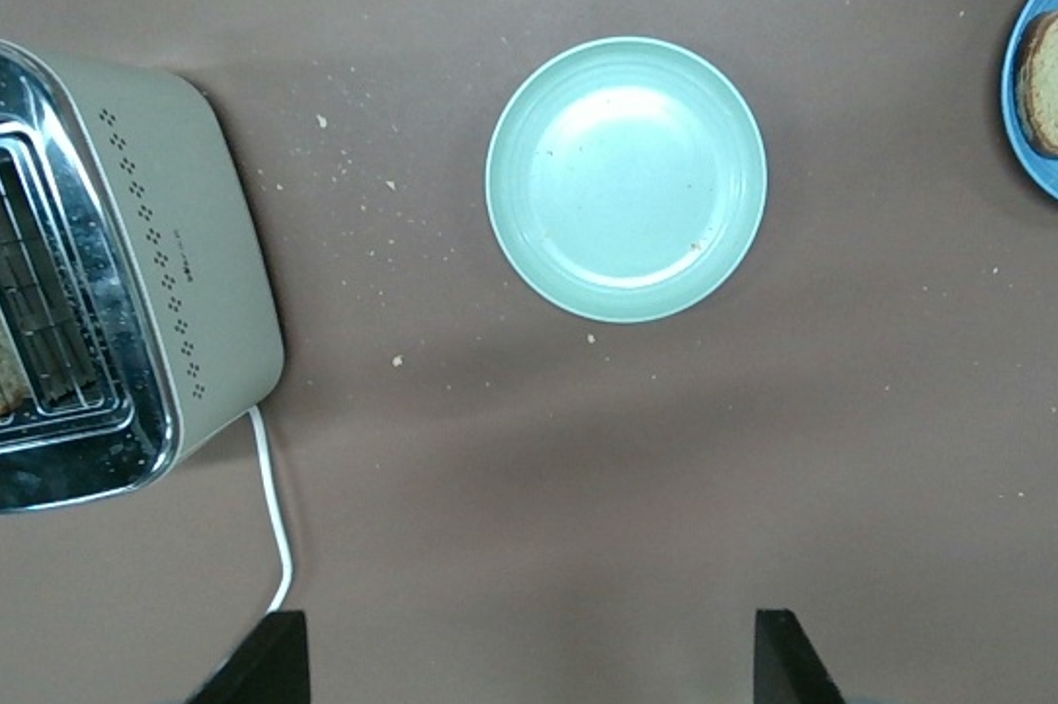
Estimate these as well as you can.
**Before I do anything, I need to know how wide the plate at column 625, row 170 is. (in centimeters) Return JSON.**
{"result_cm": 19.8}

